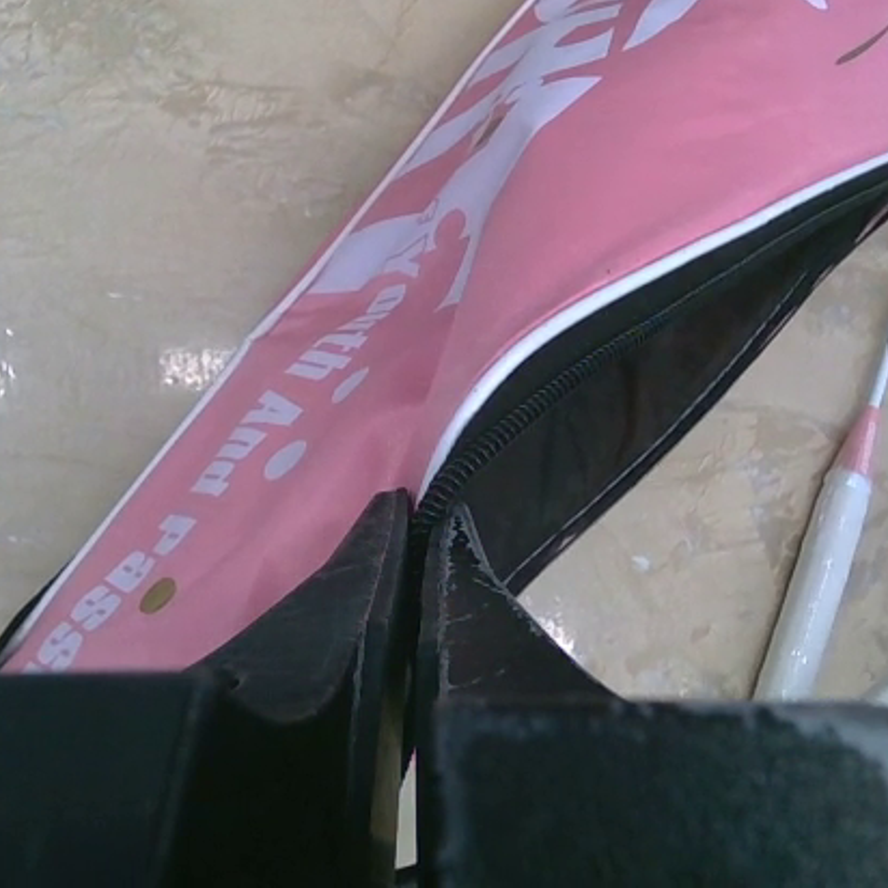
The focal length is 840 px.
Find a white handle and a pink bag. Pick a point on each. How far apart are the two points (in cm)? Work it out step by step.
White handle: pixel (792, 662), depth ~ 41.1 cm
Pink bag: pixel (759, 57), depth ~ 23.4 cm
Offset in the image plane ~ 24.3 cm
Depth offset = 41.1 - 23.4 = 17.7 cm
Distance = sqrt(offset in the image plane**2 + depth offset**2) = sqrt(24.3**2 + 17.7**2) = 30.1 cm
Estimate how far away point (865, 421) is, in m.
0.471
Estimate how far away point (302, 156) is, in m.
0.379
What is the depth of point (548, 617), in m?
0.392
